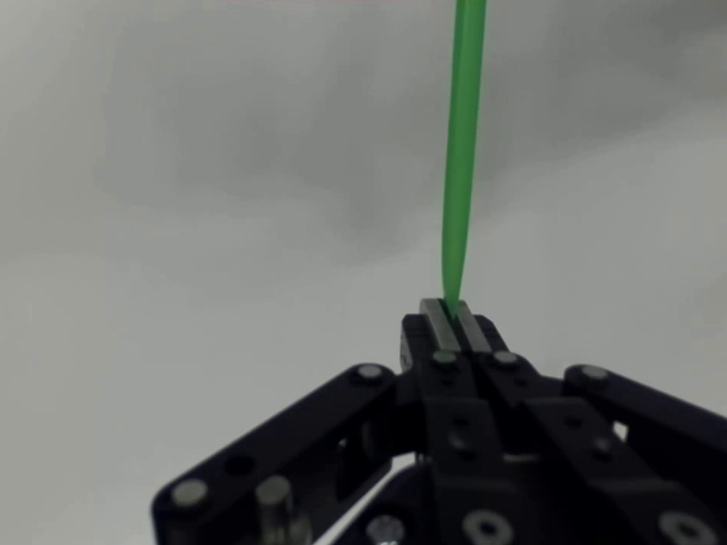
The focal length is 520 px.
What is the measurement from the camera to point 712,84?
0.194 m

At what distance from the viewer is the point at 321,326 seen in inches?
8.36

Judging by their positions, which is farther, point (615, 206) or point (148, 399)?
point (148, 399)

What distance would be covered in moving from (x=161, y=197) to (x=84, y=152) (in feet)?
0.124

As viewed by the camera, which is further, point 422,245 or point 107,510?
point 107,510

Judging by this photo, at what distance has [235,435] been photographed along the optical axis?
0.720ft

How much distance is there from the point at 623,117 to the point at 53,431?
0.876 feet

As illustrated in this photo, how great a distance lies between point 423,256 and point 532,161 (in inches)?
2.14

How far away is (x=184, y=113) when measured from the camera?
8.17 inches

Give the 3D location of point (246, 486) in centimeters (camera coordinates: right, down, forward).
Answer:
(-1.9, 3.5, 8.5)

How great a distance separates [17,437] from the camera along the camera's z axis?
0.743 ft

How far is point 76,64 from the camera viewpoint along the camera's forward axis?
0.208 meters

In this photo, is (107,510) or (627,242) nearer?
(627,242)

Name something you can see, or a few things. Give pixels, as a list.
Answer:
- straw (464, 127)

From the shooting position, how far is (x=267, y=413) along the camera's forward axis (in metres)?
0.218

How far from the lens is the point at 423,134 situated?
202mm

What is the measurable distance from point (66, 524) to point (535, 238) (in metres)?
0.237

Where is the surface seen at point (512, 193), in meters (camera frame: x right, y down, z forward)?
(0.057, -0.030, 0.202)
